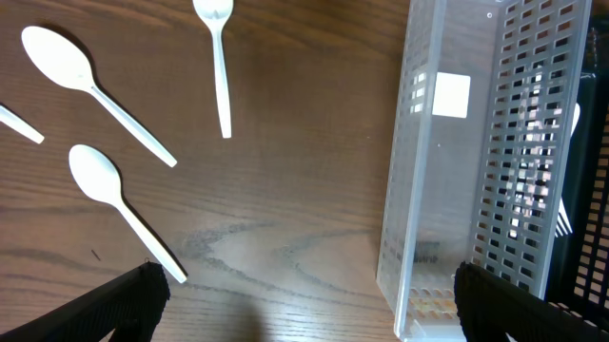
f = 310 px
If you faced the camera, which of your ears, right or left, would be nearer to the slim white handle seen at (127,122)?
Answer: right
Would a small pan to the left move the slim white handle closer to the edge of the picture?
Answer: no
